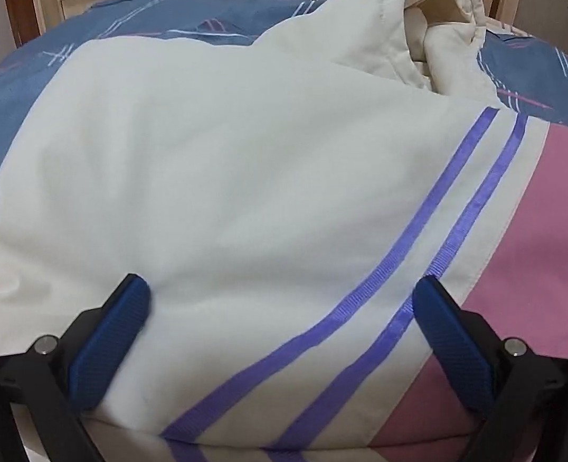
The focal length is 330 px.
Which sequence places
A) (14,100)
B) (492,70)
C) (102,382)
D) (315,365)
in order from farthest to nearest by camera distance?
(492,70)
(14,100)
(315,365)
(102,382)

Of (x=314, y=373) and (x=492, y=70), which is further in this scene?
(x=492, y=70)

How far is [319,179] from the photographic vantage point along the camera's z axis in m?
0.12

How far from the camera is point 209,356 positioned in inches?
3.78

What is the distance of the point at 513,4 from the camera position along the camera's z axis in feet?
2.00

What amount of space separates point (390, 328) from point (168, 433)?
79mm

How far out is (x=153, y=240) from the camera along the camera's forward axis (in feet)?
0.36

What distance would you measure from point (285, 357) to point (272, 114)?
9.0 cm

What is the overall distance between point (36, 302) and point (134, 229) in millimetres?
53

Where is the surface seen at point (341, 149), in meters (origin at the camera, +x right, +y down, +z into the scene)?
(0.022, -0.031, 0.122)

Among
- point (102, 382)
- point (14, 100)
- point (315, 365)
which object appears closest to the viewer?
point (102, 382)

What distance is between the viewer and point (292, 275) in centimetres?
10.8

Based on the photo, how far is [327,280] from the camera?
0.11 m

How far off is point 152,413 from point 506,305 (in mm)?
131

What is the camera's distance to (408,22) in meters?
0.29

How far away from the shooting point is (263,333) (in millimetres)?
101

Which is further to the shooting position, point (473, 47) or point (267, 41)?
point (473, 47)

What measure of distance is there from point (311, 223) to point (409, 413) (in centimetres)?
7.2

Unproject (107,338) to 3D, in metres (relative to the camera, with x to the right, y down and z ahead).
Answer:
(-0.049, 0.032, 0.079)

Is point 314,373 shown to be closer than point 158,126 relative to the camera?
Yes

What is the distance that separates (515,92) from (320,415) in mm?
483

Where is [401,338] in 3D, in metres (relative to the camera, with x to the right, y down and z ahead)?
(0.039, 0.037, 0.101)

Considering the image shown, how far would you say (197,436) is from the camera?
0.08 metres
